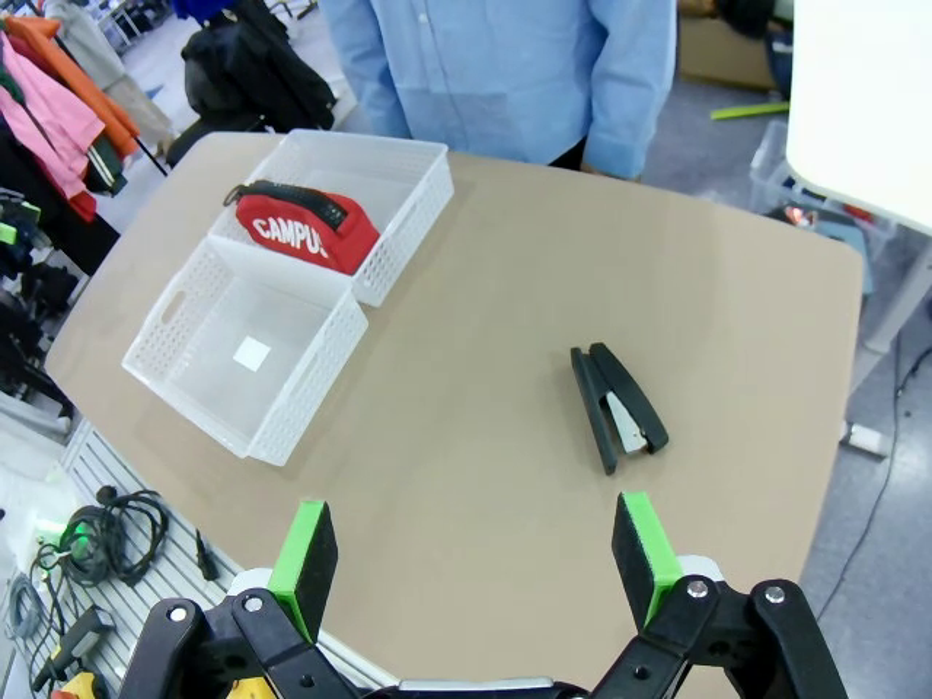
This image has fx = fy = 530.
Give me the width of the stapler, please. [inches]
about 2.1 inches
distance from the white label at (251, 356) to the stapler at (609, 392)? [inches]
about 17.2 inches
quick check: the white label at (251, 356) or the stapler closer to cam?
the stapler
